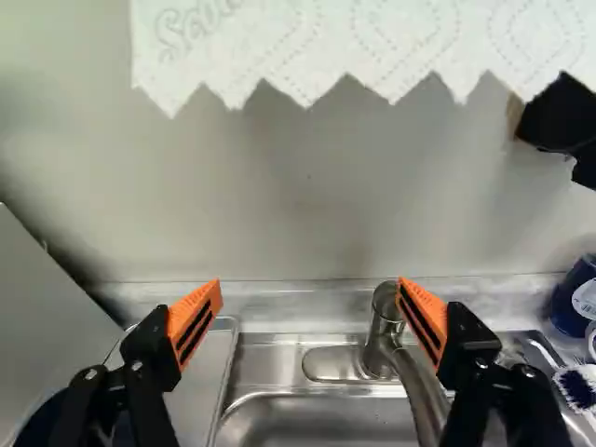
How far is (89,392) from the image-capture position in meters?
0.091

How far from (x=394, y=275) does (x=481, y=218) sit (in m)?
0.163

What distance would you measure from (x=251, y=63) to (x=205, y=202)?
0.970ft

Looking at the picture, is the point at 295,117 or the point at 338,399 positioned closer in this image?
the point at 295,117

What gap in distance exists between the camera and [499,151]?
0.897 ft

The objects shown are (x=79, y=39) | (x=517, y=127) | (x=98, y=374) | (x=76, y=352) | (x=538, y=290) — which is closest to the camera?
(x=98, y=374)

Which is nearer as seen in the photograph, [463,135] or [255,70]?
[255,70]

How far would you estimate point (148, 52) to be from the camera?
6.8cm

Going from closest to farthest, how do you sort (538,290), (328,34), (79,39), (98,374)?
(328,34) < (98,374) < (79,39) < (538,290)

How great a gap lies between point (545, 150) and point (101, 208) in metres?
0.616

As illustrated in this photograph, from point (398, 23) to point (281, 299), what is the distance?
0.409 meters

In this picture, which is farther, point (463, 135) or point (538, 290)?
point (538, 290)

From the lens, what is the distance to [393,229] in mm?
349

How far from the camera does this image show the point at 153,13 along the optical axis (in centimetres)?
6.6

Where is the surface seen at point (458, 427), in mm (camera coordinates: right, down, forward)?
(56, 72, 80)

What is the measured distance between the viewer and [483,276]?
1.313 ft

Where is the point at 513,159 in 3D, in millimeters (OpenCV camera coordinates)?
(265, -94, 279)

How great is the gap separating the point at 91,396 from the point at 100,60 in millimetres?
315

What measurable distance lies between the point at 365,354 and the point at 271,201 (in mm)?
291

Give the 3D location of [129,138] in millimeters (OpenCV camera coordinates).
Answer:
(-222, -119, 277)

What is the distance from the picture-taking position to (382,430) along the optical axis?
0.328m

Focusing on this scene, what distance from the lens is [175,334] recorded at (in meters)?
0.121

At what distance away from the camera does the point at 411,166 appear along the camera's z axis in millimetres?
288
